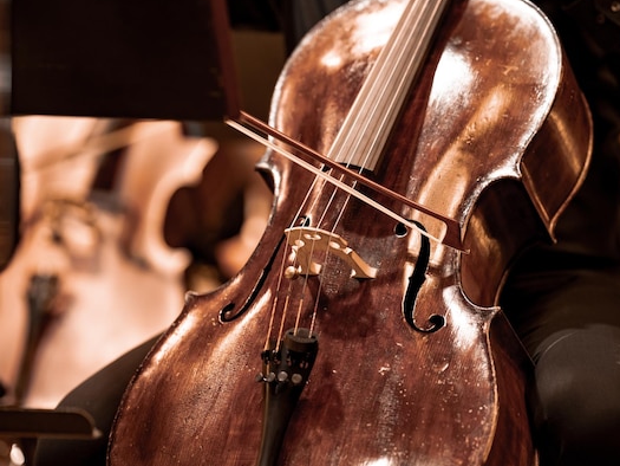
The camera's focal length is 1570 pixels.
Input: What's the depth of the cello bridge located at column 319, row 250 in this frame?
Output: 1.54 m
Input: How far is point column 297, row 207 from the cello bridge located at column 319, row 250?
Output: 0.10 m
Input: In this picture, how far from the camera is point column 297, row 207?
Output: 1.63 m
